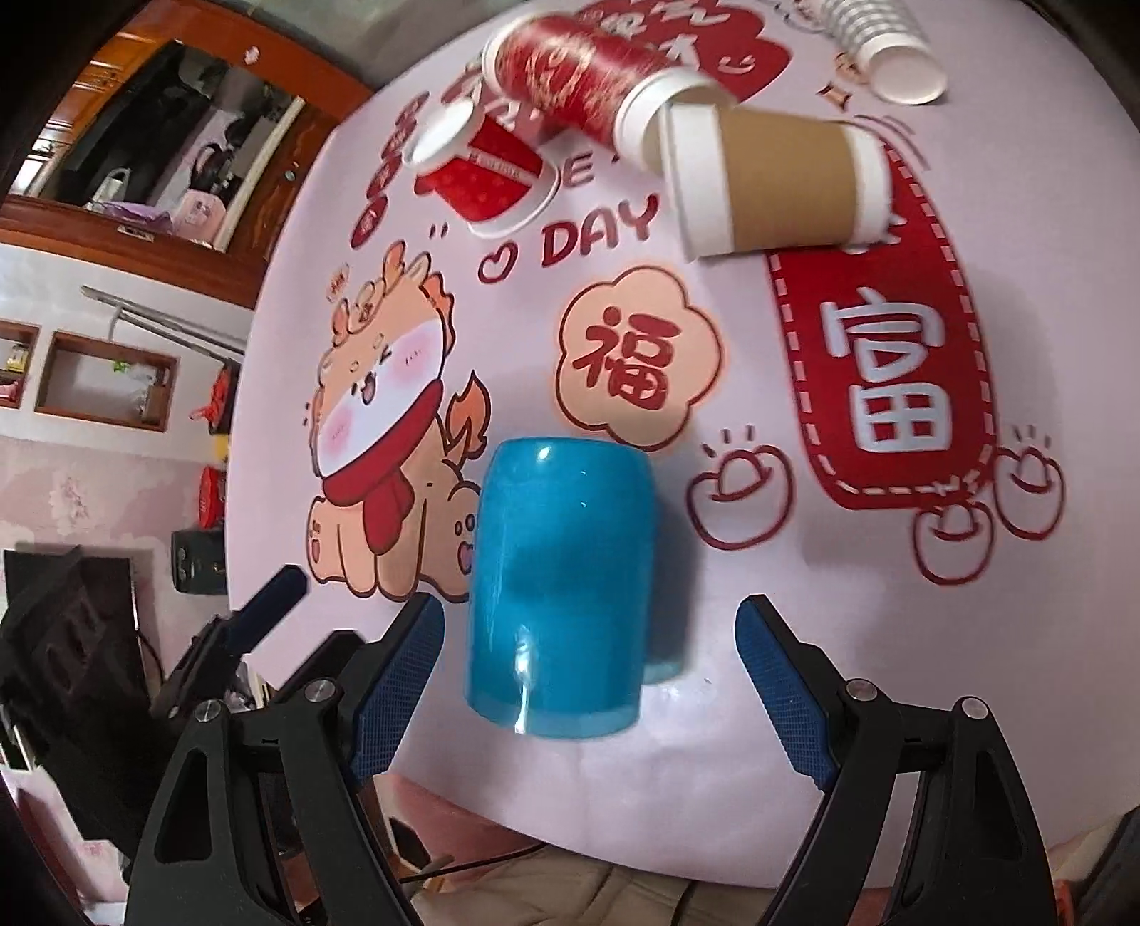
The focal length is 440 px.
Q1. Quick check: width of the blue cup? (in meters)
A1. 0.063 metres

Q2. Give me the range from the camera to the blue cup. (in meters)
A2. 0.136 metres

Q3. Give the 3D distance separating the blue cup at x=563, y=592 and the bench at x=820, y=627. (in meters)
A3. 0.101 metres

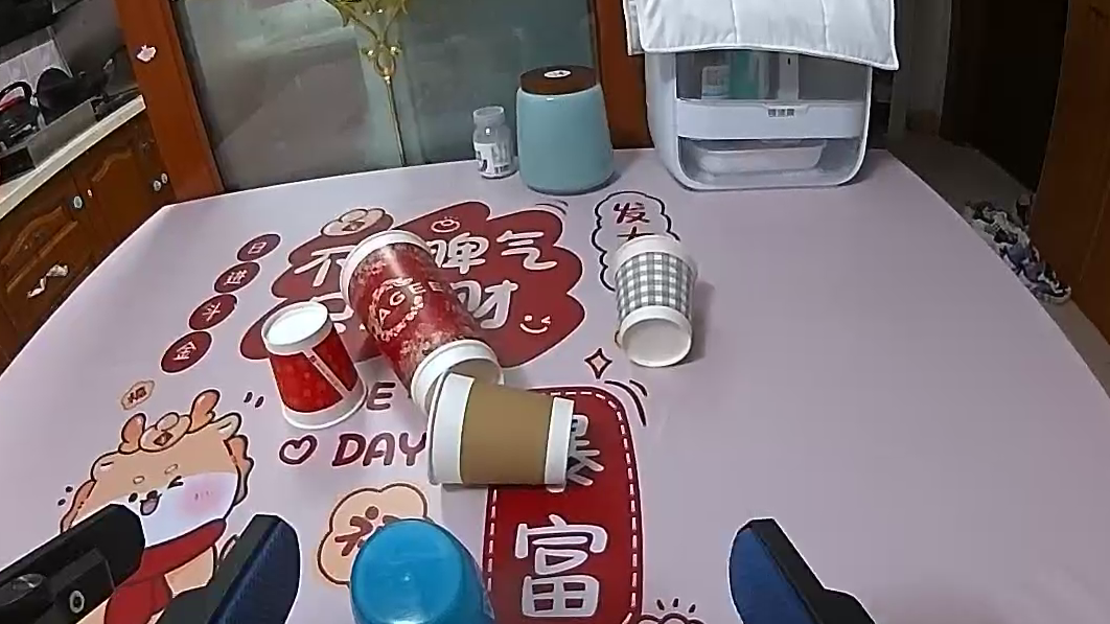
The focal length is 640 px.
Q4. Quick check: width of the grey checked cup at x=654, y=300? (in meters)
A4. 0.060 metres

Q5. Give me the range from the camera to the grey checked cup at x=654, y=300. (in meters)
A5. 0.461 metres

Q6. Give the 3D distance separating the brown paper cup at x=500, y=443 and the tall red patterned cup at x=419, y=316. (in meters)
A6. 0.125 metres

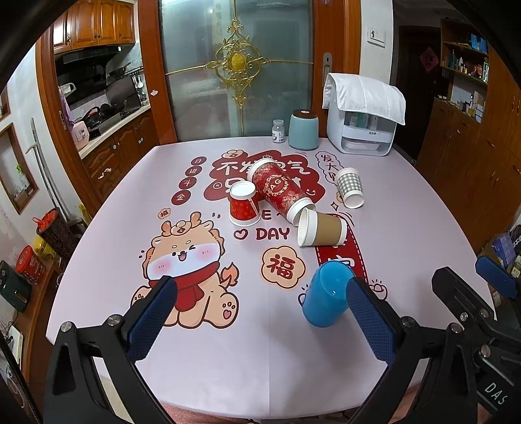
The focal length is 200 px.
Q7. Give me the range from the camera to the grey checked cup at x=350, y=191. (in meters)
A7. 0.435 metres

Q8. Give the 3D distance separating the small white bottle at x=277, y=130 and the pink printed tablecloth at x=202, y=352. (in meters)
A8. 0.729 metres

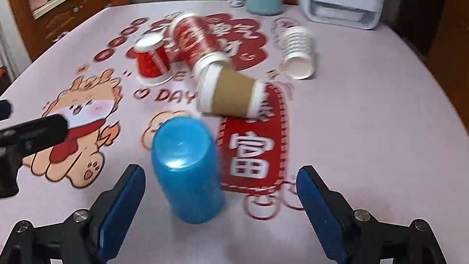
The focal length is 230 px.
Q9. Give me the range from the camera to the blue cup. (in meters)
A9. 0.165 metres

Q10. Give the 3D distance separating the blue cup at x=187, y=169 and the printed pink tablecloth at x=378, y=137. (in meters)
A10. 0.304 metres

